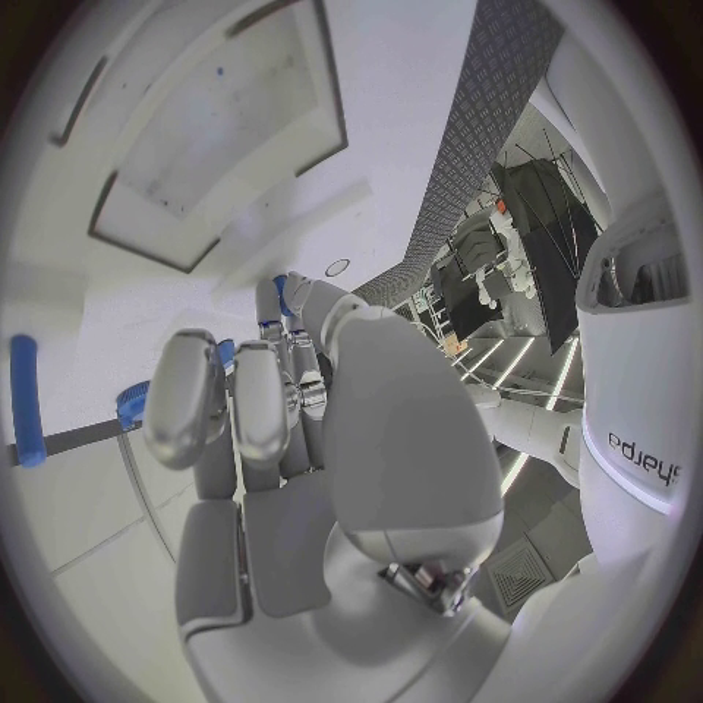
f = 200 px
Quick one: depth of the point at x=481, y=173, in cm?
13.7 cm.

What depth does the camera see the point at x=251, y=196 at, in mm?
60 mm.

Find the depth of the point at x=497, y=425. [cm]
36.4 cm.

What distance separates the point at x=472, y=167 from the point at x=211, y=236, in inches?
8.1 in.

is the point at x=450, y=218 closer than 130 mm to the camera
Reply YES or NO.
NO.

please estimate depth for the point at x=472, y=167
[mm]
127 mm.

